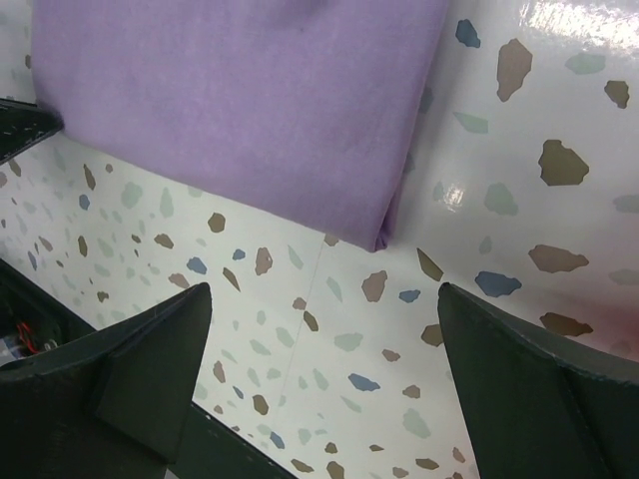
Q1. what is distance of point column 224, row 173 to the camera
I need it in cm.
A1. ~21.8 centimetres

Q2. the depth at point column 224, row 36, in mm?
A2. ~198 millimetres

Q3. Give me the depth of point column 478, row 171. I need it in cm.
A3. ~16.3 centimetres

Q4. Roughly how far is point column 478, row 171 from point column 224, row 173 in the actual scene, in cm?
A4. ~13.3 centimetres

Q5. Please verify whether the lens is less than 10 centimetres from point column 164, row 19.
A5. no

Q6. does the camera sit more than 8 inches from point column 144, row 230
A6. yes

